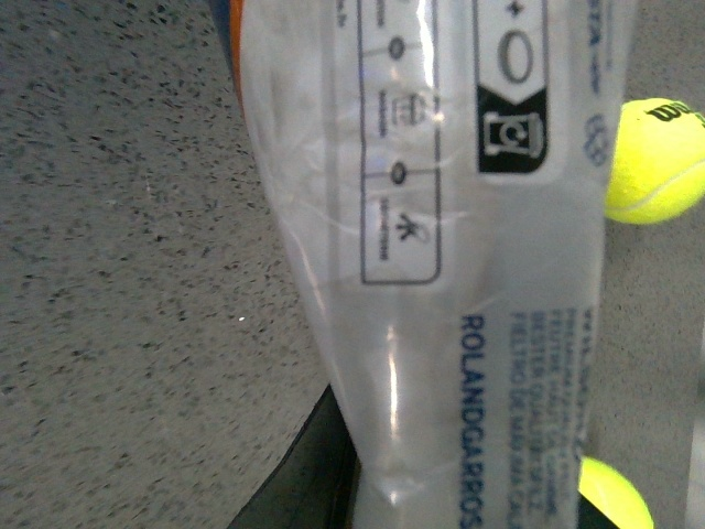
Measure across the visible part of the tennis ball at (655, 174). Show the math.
True size ≈ 6.7 cm
Edges: (655, 98), (655, 222)
Size in the image = 222 − 98 = 124 px
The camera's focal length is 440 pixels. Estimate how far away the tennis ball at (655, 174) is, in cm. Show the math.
Depth = focal length × true size / size in the image = 440 × 6.7 / 124 = 23.8 cm
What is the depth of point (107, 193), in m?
0.15
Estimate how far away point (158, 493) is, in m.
0.17
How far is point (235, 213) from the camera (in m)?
0.18
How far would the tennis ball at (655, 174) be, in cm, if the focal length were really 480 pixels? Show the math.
Depth = focal length × true size / size in the image = 480 × 6.7 / 124 = 25.9 cm
